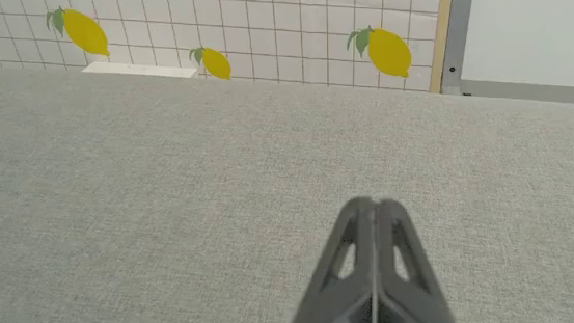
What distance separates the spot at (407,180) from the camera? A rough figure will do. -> About 33cm
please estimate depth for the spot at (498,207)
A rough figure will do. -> About 30cm
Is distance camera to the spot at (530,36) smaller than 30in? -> No
